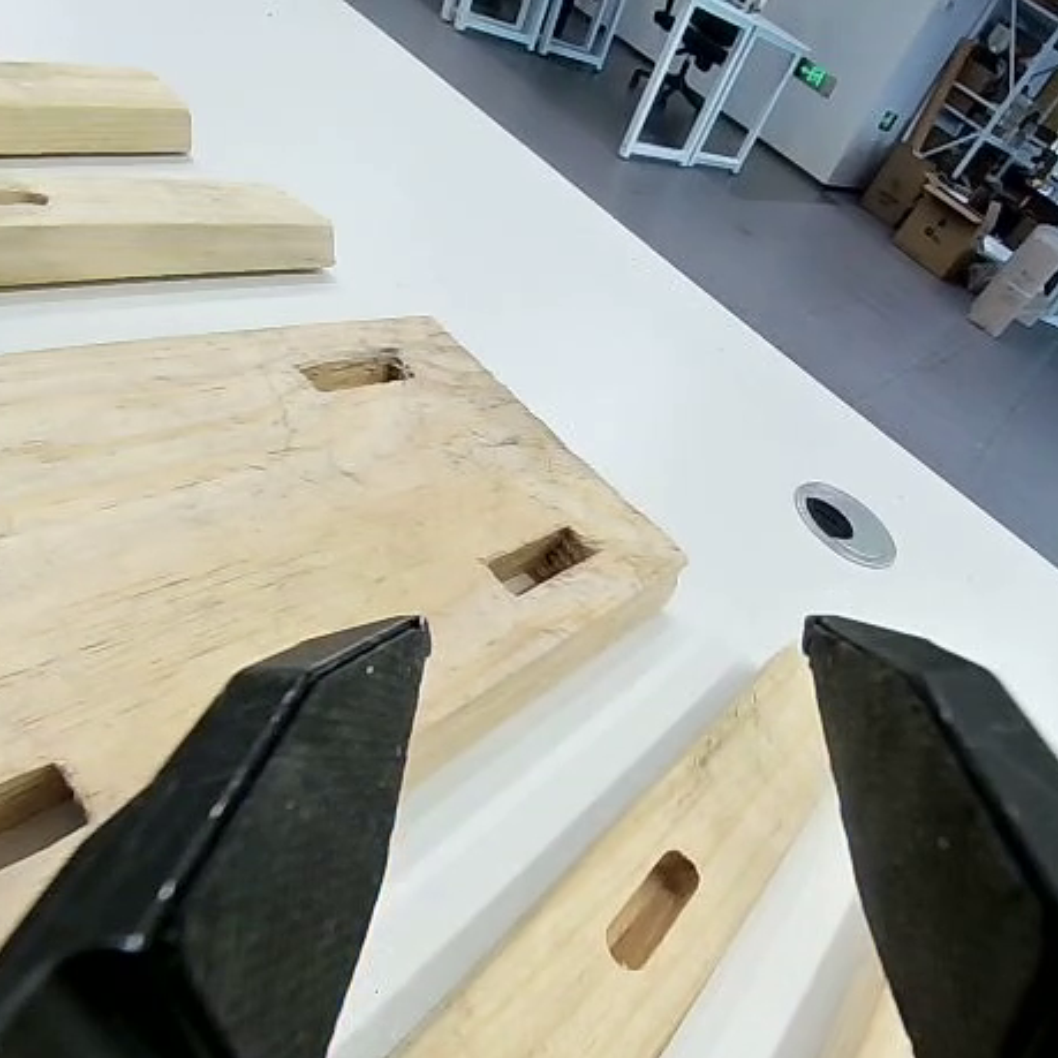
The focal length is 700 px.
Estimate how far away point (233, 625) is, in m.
0.15
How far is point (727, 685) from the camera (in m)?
0.24
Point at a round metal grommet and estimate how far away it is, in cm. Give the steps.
Position in the image: (833, 515)
Endpoints: (804, 484), (886, 566)
Size in the image = √((886 − 804)² + (566 − 484)²) = 116 px
True size ≈ 5.7 cm
Distance from the camera = focal length × true size ÷ size in the image = 700 × 5.7 ÷ 116 = 34.4 cm
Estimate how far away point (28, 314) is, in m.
0.21
